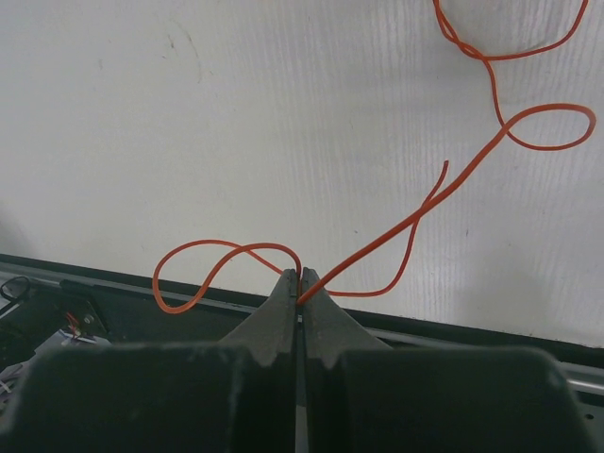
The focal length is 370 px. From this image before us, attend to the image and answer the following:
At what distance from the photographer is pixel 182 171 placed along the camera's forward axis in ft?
1.054

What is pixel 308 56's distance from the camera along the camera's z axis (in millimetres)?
230

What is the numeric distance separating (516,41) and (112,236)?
16.13 inches

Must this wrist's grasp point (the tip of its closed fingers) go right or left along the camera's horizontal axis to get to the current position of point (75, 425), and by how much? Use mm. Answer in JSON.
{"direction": "left", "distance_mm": 17}

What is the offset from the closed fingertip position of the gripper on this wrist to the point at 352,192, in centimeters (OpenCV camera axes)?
(3.7, -4.6, 12.0)

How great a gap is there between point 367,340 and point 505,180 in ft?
0.631

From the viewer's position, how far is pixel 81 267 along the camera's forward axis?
1.573 ft

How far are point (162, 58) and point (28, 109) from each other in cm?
18.4

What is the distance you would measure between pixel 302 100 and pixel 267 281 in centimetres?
17.8

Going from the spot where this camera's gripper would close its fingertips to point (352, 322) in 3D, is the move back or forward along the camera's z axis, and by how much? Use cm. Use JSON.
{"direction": "back", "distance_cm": 5.8}

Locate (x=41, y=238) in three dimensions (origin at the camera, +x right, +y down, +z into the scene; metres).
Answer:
(-0.343, 0.009, 0.479)

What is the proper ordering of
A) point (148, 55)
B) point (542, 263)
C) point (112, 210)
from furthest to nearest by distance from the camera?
1. point (112, 210)
2. point (148, 55)
3. point (542, 263)

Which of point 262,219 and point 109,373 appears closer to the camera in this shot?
point 109,373

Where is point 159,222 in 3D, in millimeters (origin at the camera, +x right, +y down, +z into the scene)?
(-145, -9, 370)

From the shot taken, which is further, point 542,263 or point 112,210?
point 112,210

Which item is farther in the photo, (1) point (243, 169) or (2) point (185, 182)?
(2) point (185, 182)

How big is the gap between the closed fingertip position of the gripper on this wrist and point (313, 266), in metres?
0.175

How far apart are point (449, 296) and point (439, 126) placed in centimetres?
13.4

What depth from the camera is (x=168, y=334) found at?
0.474 metres

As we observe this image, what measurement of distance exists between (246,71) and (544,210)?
0.213 meters

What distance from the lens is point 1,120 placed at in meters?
0.380

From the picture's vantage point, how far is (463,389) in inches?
1.23

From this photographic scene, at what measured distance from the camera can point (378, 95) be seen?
22.7 centimetres

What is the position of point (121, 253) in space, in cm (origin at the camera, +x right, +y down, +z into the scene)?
(-21.1, 2.6, 42.6)

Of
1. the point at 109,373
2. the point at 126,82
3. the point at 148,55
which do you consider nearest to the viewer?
the point at 109,373

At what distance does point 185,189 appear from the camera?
332mm

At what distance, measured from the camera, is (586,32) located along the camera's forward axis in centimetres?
17.6
